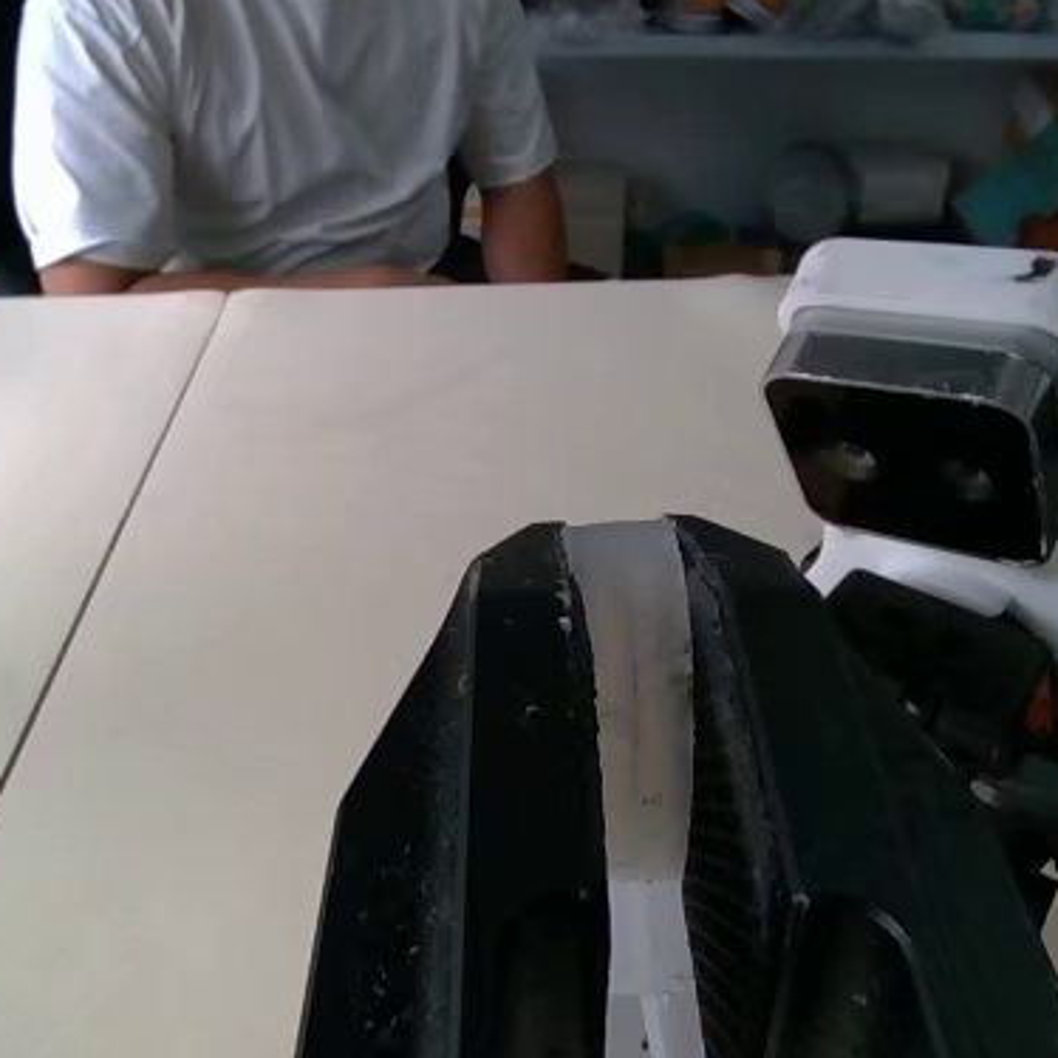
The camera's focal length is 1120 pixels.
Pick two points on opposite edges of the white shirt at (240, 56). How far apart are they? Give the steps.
Actual span ≈ 48.1 cm
Endpoints: (20, 51), (532, 64)
Apparent span = √((532 - 20)² + (64 - 51)²) = 512 px
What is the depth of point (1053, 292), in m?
0.157
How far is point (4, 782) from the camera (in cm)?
39.1
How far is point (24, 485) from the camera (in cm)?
54.3
